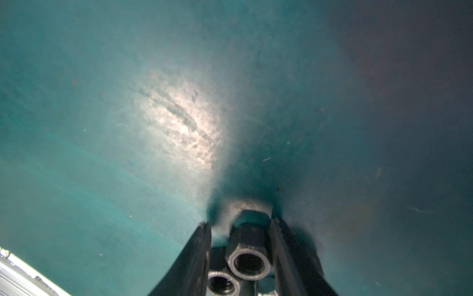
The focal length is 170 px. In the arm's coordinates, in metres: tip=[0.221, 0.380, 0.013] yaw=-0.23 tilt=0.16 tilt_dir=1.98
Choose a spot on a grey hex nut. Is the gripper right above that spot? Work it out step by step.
Grey hex nut: at (246, 253)
Going straight down, the gripper lands at: (236, 238)
Error right in the image ≈ 0.006 m
Error up in the image ≈ 0.000 m
Image right, in the arm's axes = (cos(yaw), sin(yaw)) = (cos(-0.23), sin(-0.23)) = (0.974, -0.228)
Image up, in the arm's axes = (-sin(yaw), cos(yaw)) = (0.228, 0.974)
Move = error right * image right + error up * image up = 0.006 * (0.974, -0.228) + 0.000 * (0.228, 0.974) = (0.006, -0.001) m
Goal = tip + move = (0.221, 0.380) + (0.006, -0.001) = (0.227, 0.379) m
Length of the move = sqrt(0.006^2 + (-0.001)^2) = 0.006 m
Lined up (within 0.02 m)? 0.006 < 0.02, so yes
